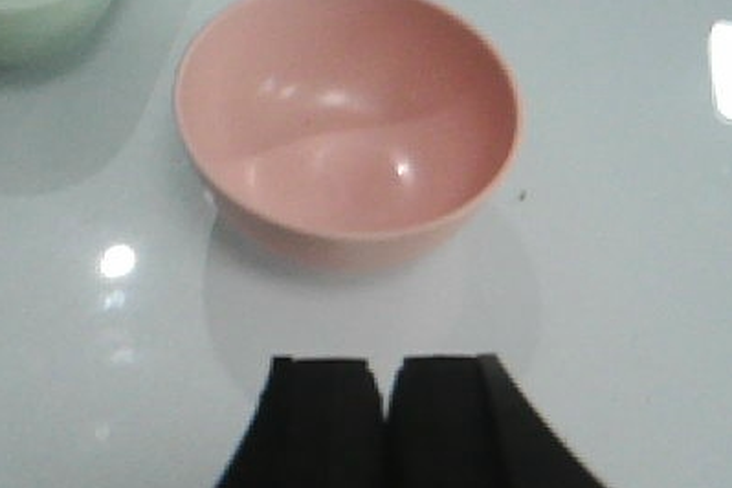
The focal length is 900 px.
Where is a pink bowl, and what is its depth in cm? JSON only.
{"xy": [347, 114], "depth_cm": 40.8}
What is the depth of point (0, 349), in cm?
33.2
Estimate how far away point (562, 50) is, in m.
0.472
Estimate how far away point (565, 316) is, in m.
0.370
